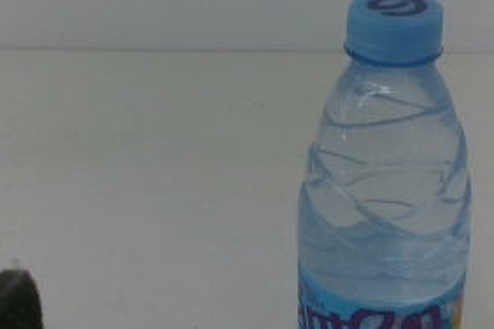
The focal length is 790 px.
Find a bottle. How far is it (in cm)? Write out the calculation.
Position in the image: (384, 214)
Opposite edges: (298, 203), (468, 203)
Span in the image = 468 - 298 = 170 px
Physical span ~ 5.9 cm
Depth = focal length * physical span / span in the image = 790 * 5.9 / 170 = 27.4 cm
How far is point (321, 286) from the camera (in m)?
0.285
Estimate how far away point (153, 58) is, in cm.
63.8
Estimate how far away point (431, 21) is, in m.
0.246
